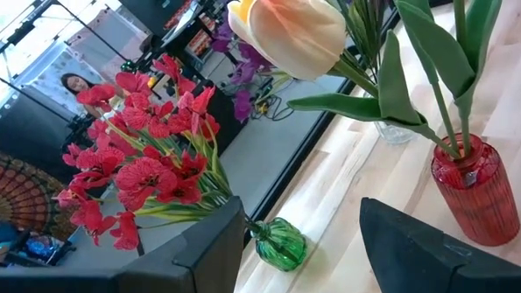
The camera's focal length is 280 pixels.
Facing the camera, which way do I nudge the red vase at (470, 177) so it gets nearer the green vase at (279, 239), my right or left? right
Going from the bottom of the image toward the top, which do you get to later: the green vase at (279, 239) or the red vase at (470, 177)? the red vase
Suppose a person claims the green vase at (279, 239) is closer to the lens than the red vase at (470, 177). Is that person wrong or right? wrong
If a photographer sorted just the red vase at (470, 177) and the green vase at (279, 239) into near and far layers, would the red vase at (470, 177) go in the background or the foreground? the foreground
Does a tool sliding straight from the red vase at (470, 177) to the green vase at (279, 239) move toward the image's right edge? no
